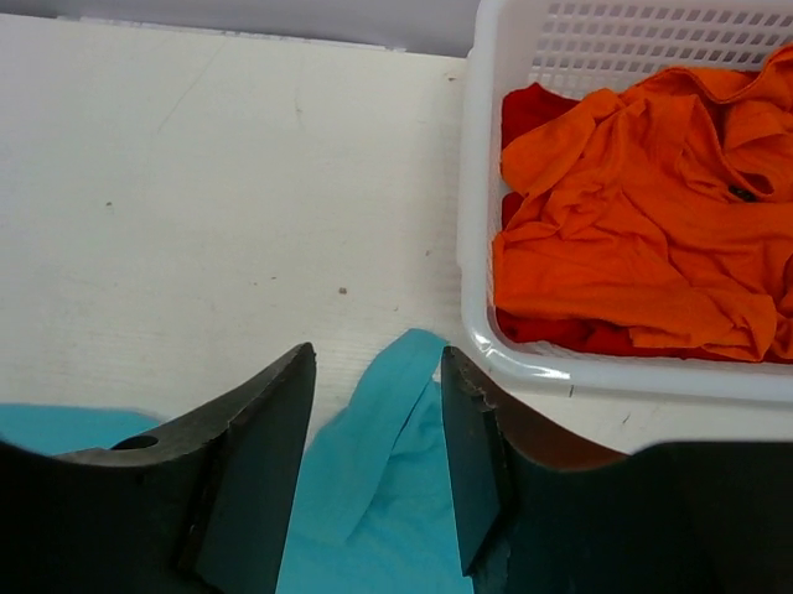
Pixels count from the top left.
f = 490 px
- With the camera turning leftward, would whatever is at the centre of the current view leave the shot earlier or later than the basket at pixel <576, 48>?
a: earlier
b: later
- b
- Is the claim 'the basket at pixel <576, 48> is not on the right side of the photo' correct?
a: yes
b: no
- b
